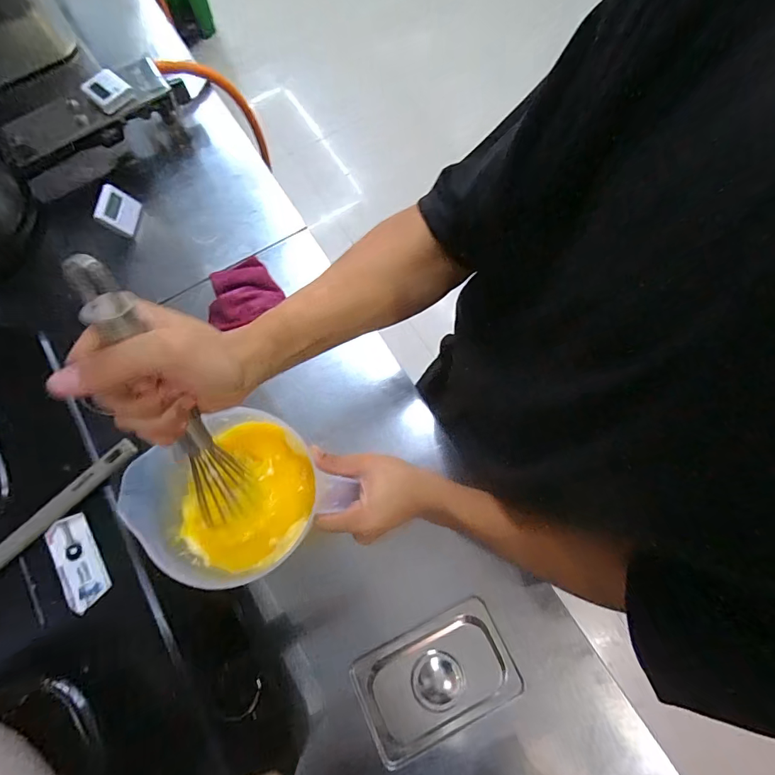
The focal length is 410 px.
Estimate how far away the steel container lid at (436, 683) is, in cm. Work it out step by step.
Opposite edges: (366, 724), (507, 648)
True span: about 18.2 cm
Apparent span = sqrt((507 - 366)^2 + (724 - 648)^2) = 160 px
Depth = focal length * true span / apparent span = 410 * 18.2 / 160 = 46.6 cm
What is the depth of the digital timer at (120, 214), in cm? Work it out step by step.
Opposite edges: (97, 199), (139, 222)
True span: about 7.2 cm
Apparent span = sqrt((139 - 97)^2 + (222 - 199)^2) = 48 px
Depth = focal length * true span / apparent span = 410 * 7.2 / 48 = 61.5 cm
